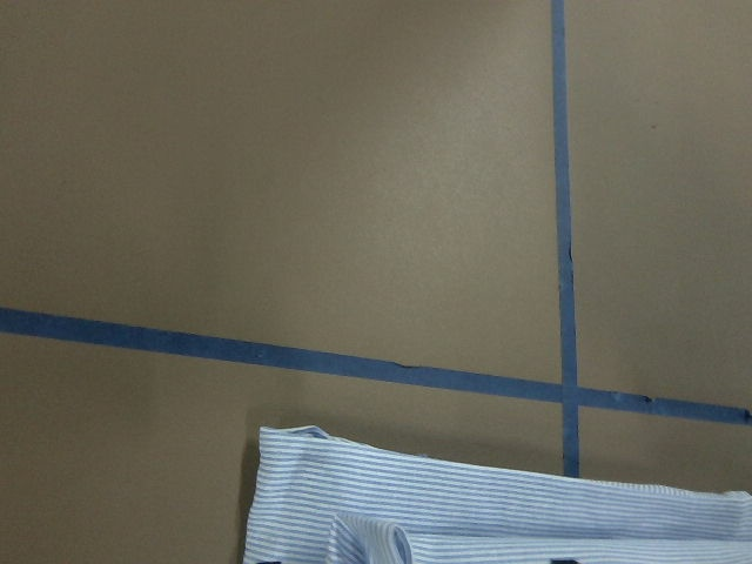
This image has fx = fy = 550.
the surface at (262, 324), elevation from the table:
0.0 centimeters
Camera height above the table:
25.4 centimeters
